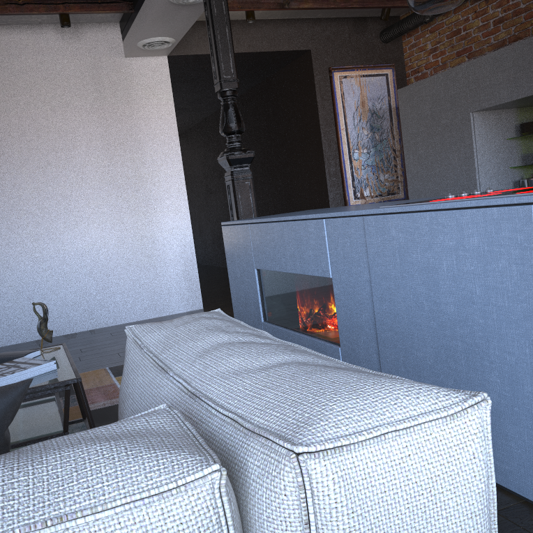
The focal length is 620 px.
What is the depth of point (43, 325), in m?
2.636
